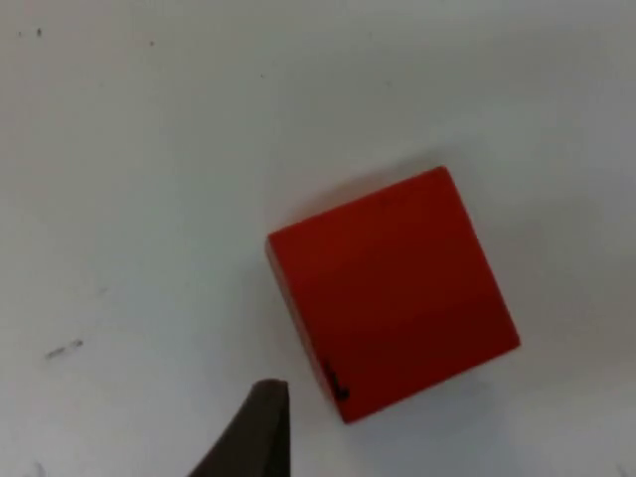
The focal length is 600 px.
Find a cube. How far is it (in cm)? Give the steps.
Pixel: (394, 290)
Endpoints: (352, 200), (430, 387)
Span in pixels = sqrt((430 - 352)^2 + (387 - 200)^2) = 203 px
Real span: about 5.0 cm
Depth = focal length * real span / span in pixels = 600 * 5.0 / 203 = 14.8 cm
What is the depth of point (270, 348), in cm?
19.2
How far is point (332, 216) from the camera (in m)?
0.15
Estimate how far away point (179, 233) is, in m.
0.19
